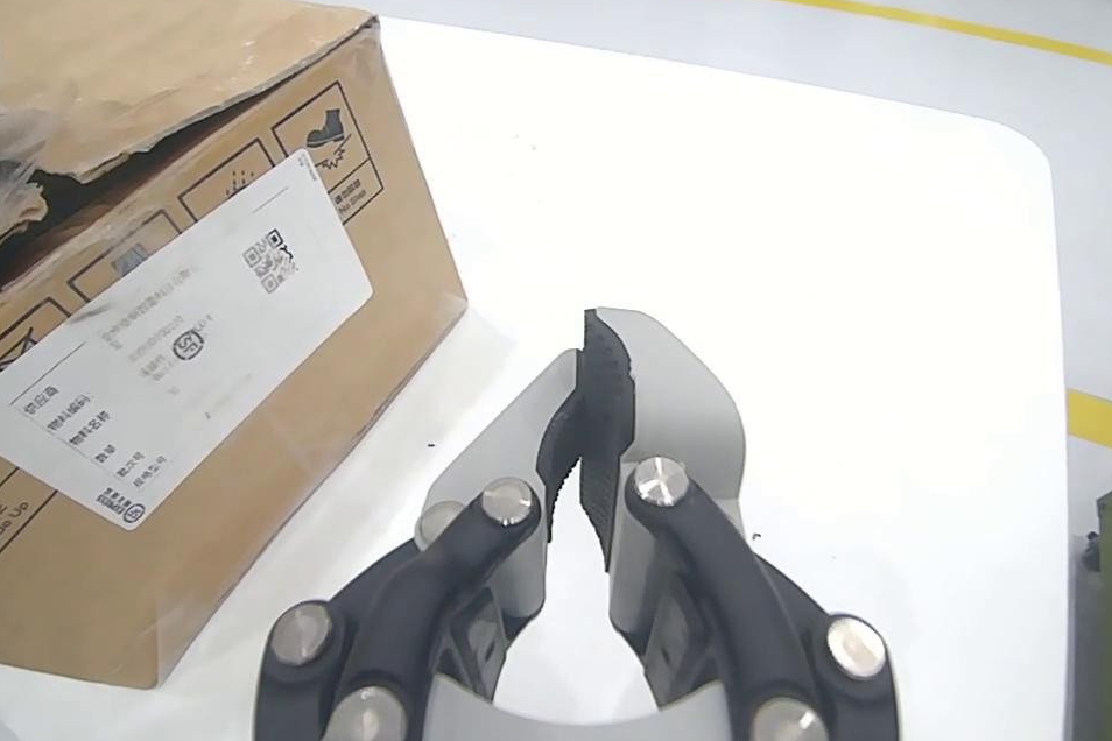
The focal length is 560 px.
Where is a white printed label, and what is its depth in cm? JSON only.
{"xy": [170, 320], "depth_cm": 17.8}
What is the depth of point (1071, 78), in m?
1.628
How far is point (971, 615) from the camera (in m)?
0.224
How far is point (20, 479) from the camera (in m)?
0.152
